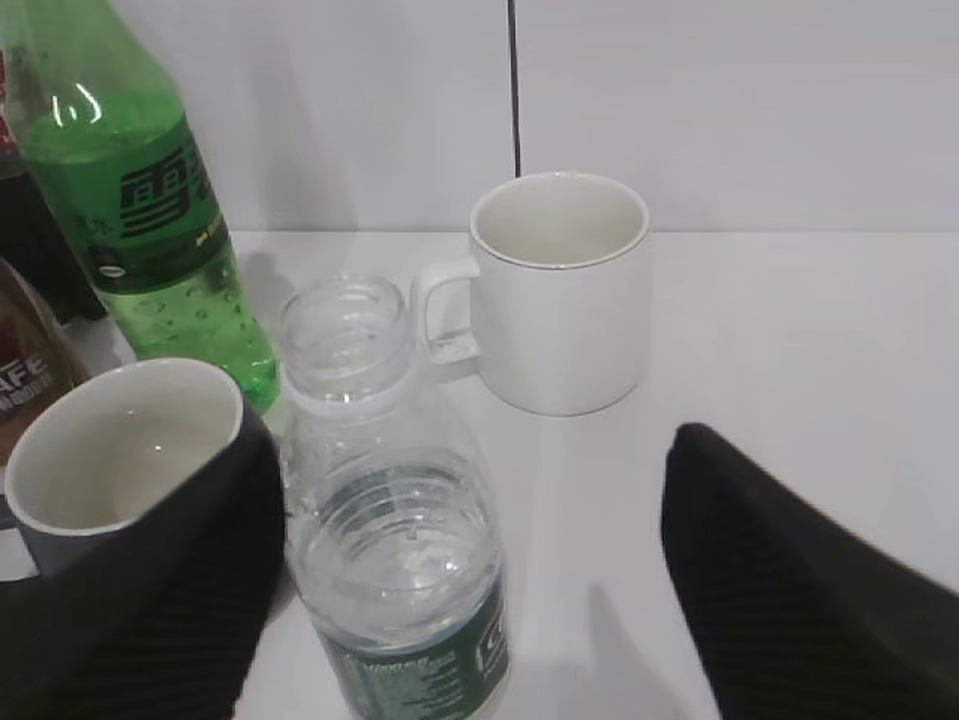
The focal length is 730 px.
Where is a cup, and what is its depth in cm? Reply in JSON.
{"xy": [555, 269], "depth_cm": 29.5}
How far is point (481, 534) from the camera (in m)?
0.194
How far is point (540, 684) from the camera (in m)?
0.254
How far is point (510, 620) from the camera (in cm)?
27.3
